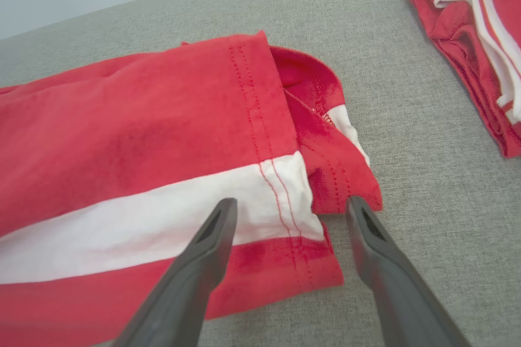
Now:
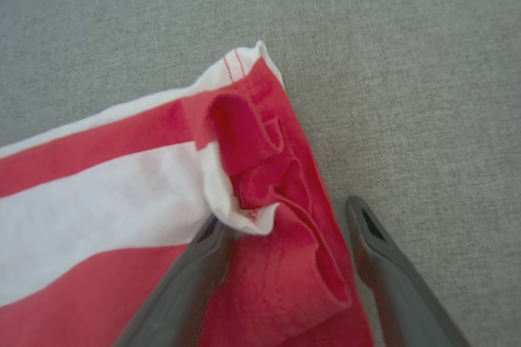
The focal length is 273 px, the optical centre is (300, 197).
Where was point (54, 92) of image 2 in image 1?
[160, 24]
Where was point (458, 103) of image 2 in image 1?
[358, 8]
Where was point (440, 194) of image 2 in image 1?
[347, 33]
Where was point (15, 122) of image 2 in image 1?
[133, 35]
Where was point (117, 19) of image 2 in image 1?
[200, 2]
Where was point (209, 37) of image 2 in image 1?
[245, 2]
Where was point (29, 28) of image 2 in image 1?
[149, 9]
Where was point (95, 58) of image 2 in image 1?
[185, 13]
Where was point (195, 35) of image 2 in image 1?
[238, 2]
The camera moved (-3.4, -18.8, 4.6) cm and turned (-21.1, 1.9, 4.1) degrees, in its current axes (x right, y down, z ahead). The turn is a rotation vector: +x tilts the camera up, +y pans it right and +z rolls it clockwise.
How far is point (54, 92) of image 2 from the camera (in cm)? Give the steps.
In image 1: (160, 24)
Lens distortion: too large to triangulate
Depth by eye ≈ 13.6 cm
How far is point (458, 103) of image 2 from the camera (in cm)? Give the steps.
In image 1: (358, 8)
Lens distortion: small
Corrected for the turn = (358, 8) rotated by (21.1, -1.9, -4.1) degrees = (349, -208)
Disparity in y = -208 - 103 = -311 px
Pixels from centre = -208 - 197 = -405 px
Depth = (focal length × move down - pixels from centre × move ahead) / disparity = (273 × (-18.8) - (-405) × 4.6) / (-311) = (-5132.4 - (-1863)) / (-311) = -3269.4 / (-311) = 10.5 cm
